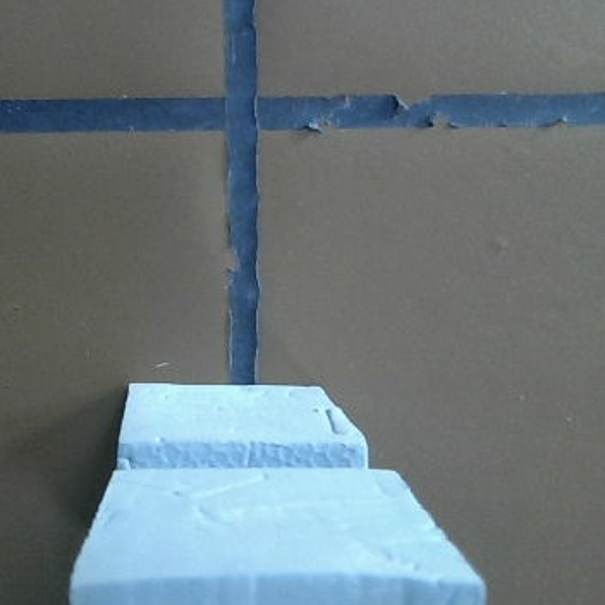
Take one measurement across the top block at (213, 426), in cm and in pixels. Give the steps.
True size ≈ 5.9 cm
Edge pixels: (122, 426), (354, 426)
Size in the image = 354 − 122 = 232 px
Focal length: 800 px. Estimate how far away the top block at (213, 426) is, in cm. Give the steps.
Distance = focal length × true size ÷ size in the image = 800 × 5.9 ÷ 232 = 20.3 cm
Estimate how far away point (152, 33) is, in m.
0.24
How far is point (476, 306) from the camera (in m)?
0.25
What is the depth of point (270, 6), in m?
0.24
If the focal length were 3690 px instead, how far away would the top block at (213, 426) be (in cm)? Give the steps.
Distance = focal length × true size ÷ size in the image = 3690 × 5.9 ÷ 232 = 93.8 cm
